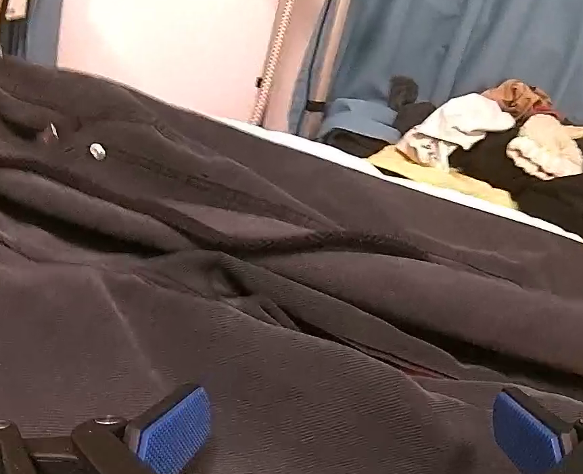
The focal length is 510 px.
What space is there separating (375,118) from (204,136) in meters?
0.982

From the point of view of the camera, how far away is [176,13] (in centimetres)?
152.7

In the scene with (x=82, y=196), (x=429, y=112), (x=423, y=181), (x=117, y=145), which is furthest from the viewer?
(x=429, y=112)

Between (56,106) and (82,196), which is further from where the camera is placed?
(56,106)

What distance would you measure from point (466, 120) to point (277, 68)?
516 millimetres

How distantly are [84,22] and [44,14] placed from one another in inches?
6.07

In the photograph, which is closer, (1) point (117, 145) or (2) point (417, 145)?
(1) point (117, 145)

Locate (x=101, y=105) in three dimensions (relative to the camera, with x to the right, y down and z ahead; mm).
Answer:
(-155, -107, 385)

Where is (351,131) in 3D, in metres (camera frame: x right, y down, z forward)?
(0.141, -0.256, 1.218)

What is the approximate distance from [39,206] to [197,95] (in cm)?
141.0

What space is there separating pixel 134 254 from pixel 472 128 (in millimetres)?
983

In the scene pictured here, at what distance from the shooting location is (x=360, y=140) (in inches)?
46.31

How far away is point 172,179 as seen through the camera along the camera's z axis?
1.157ft

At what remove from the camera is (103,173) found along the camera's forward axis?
34.9 centimetres

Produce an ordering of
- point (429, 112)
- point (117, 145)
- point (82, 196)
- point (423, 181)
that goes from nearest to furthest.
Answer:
point (82, 196), point (117, 145), point (423, 181), point (429, 112)

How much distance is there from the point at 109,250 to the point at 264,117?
1112 millimetres

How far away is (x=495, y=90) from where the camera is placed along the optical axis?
1.252m

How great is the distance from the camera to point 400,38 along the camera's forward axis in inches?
53.80

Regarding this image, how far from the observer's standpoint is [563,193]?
0.925m

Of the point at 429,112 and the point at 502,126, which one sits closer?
the point at 502,126

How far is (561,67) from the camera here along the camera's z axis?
1.305m

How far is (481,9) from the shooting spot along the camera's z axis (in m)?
1.274

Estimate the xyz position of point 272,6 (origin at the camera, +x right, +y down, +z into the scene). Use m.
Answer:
(-0.071, -0.706, 1.457)
